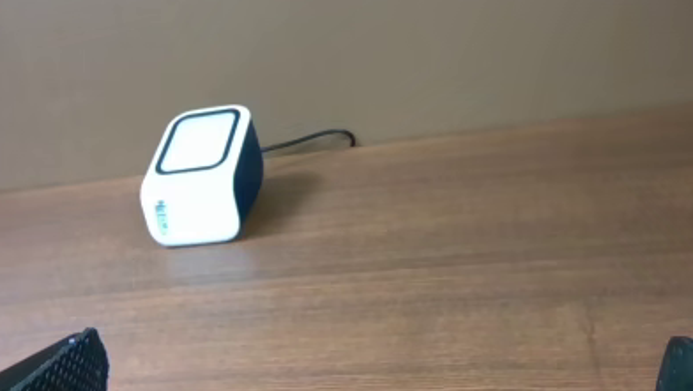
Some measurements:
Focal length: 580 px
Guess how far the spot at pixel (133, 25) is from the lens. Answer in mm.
approx. 619mm
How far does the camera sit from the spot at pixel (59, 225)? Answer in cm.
approx. 63.6cm
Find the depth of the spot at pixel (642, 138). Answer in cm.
approx. 52.2cm
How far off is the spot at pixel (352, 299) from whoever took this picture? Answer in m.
approx. 0.416m
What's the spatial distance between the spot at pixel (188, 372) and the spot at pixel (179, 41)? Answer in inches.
approx. 14.6in
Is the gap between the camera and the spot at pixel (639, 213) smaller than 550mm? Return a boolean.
true
